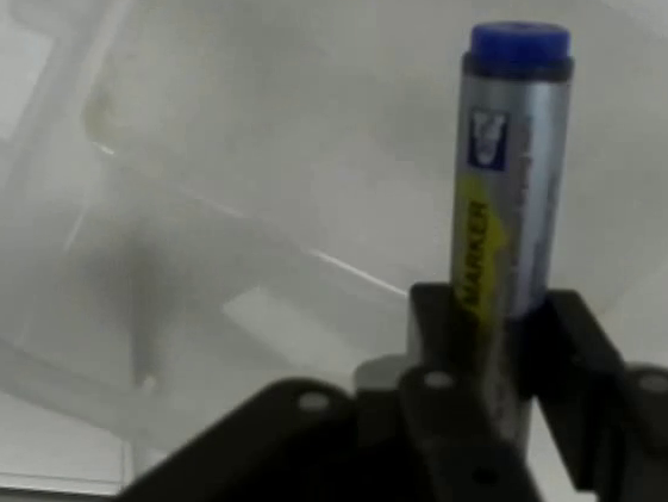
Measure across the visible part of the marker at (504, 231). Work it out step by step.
Physical size ≈ 1.8 cm
Opposite edges: (452, 226), (553, 237)
Size in the image = √((553 - 452)² + (237 - 226)²) = 102 px
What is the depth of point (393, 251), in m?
0.245
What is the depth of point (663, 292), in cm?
25.8
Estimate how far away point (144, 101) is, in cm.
21.4
